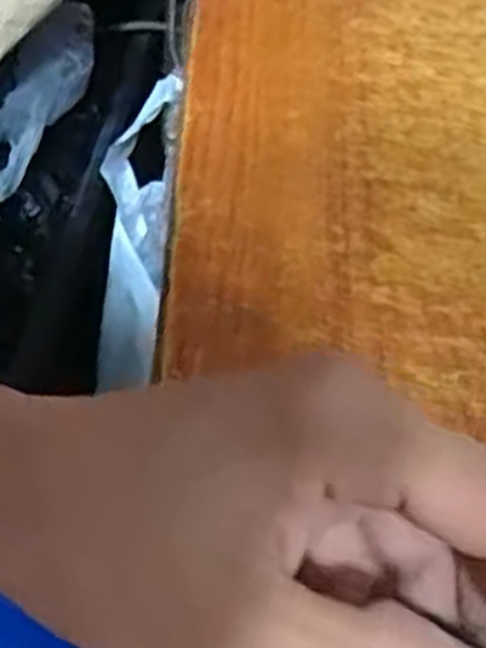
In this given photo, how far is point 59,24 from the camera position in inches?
32.59

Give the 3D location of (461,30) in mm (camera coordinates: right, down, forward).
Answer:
(89, -121, 400)

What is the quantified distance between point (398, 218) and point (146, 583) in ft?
0.624

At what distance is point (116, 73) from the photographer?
0.880 metres

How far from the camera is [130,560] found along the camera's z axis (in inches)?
6.59

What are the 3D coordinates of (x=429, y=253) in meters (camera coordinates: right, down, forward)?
(0.059, -0.023, 0.316)

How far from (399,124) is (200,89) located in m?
0.075

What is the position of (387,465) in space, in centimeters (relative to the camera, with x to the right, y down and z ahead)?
(2.4, 2.4, 17.1)

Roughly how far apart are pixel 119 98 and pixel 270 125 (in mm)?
559

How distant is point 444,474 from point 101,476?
0.196 feet

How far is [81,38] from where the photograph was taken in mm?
831

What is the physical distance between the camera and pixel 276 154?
1.114 feet

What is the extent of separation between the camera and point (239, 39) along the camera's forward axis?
381 millimetres

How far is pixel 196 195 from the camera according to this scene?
323mm

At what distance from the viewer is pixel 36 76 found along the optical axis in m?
0.800

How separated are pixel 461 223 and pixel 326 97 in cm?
7.7

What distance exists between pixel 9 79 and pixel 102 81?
0.364 feet

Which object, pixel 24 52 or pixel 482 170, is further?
pixel 24 52

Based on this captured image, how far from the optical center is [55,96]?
0.801m
